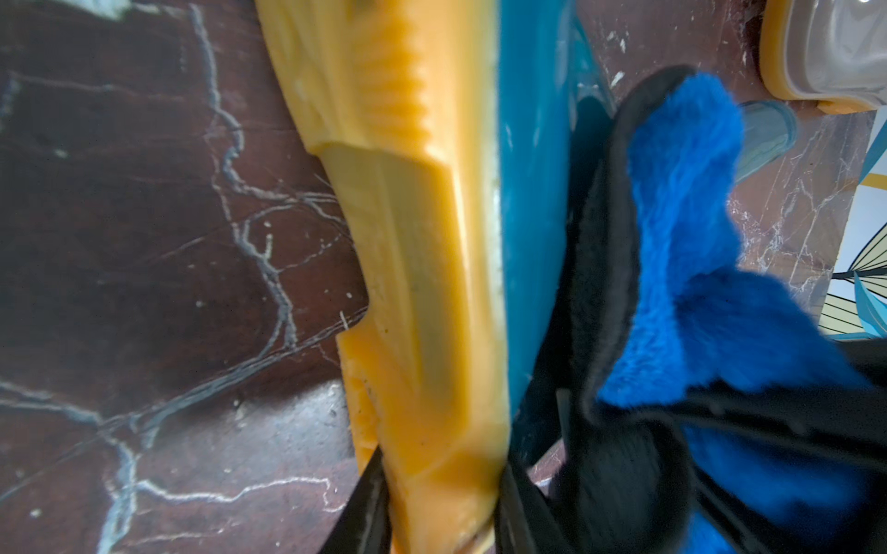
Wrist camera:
Reaching the blue cloth seen at (722, 324) means the fingers travel 7.5 cm to the right, 4.0 cm up and 0.6 cm forward.
